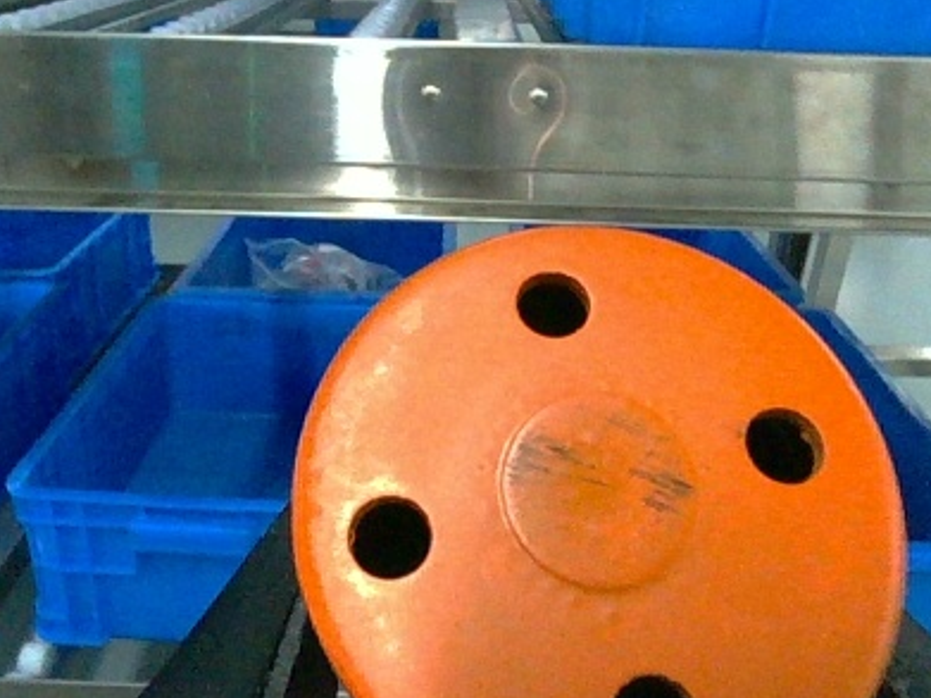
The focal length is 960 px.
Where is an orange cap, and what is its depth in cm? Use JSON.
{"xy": [601, 518], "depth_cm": 6.6}
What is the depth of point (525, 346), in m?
0.07
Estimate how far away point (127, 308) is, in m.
1.48
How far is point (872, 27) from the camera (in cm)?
49.1
